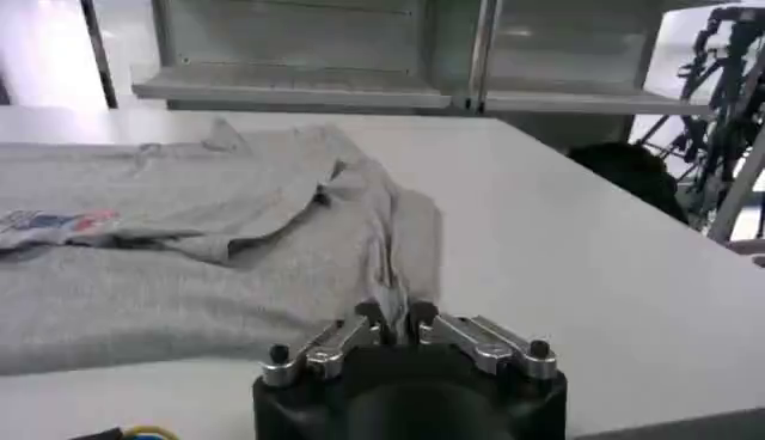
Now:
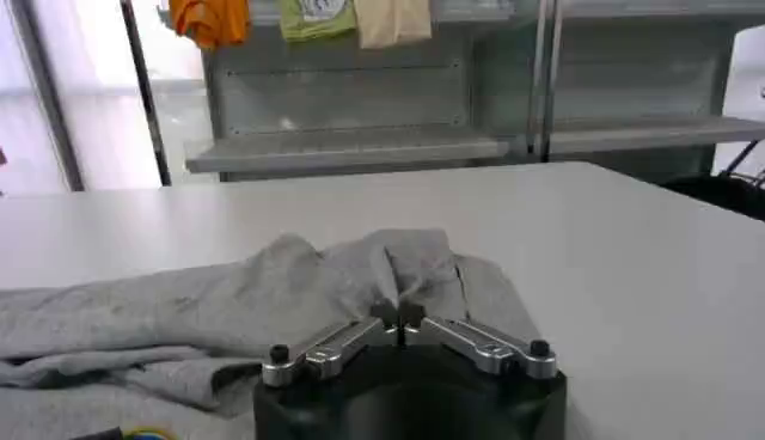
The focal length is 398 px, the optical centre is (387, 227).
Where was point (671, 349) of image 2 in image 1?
[491, 243]
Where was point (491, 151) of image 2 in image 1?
[435, 102]
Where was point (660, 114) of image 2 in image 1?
[593, 82]
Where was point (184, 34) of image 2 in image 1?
out of view
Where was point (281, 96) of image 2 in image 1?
[233, 25]
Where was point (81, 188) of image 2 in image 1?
[7, 102]
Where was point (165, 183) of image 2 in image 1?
[112, 106]
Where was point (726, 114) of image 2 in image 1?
[646, 88]
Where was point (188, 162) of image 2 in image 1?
[135, 86]
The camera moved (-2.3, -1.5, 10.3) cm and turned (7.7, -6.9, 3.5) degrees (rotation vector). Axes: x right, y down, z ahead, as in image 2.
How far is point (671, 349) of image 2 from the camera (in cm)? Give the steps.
Same point in image 1: (491, 243)
Lens distortion: small
Corrected for the turn = (491, 243) rotated by (-7.7, 6.9, -3.5) degrees = (549, 291)
Disparity in x = 549 − 671 = -122 px
Pixels from centre = 549 − 387 = 162 px
Depth = (focal length × move right − pixels from centre × move ahead) ÷ disparity = (398 × (-2.3) − 162 × 10.3) ÷ (-122) = (-915.4 − 1668.6) ÷ (-122) = -2584 ÷ (-122) = 21.2 cm
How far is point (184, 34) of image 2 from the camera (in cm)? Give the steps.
Same point in image 1: out of view, so can't triangulate
Depth by eye ≈ 97.6 cm
